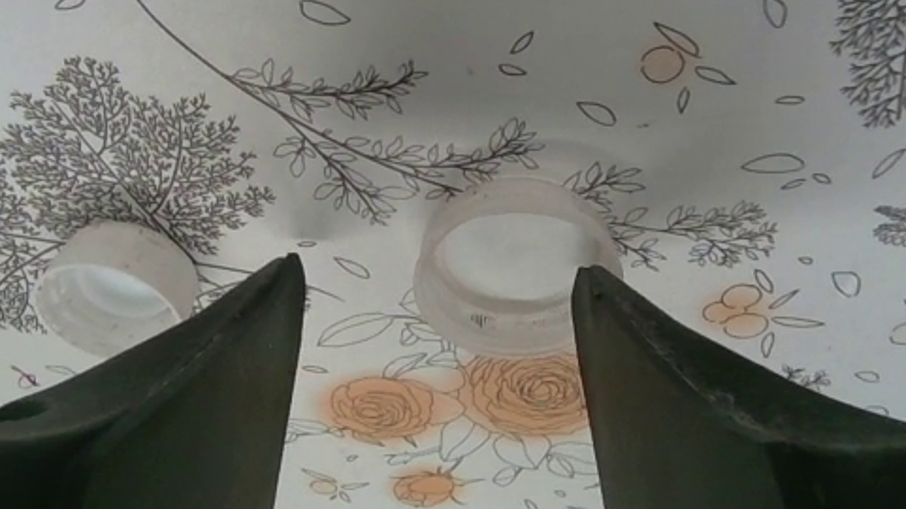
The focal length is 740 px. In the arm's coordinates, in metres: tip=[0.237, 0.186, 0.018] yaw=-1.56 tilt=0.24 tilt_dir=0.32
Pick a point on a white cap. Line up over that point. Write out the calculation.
White cap: pixel (117, 283)
Where the gripper would land: (440, 255)
Gap right in the picture ≈ -0.071 m
Gap up in the picture ≈ -0.010 m
Picture right, in the arm's axes = (cos(yaw), sin(yaw)) = (cos(-1.56), sin(-1.56)) = (0.011, -1.000)
Picture up, in the arm's axes = (-sin(yaw), cos(yaw)) = (1.000, 0.011)
Move = gap right * picture right + gap up * picture up = -0.071 * (0.011, -1.000) + (-0.010) * (1.000, 0.011) = (-0.011, 0.071) m
Goal = tip + move = (0.237, 0.186) + (-0.011, 0.071) = (0.226, 0.257) m
Distance to move = sqrt((-0.011)^2 + 0.071^2) = 0.072 m
Lined up before moving (within 0.02 m)? 0.072 >= 0.02, so no
